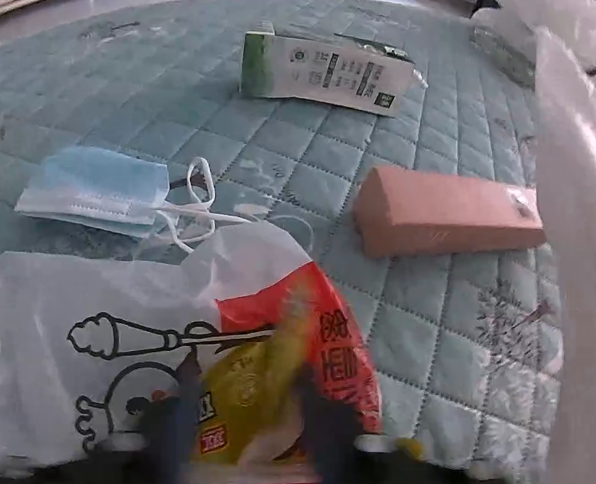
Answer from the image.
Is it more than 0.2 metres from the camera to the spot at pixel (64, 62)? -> Yes
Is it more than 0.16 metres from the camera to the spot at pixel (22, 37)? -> Yes
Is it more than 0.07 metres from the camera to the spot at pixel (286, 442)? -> Yes
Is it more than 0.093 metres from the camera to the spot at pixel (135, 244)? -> Yes
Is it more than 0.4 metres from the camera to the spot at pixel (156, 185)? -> No
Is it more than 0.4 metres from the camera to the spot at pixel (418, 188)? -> No
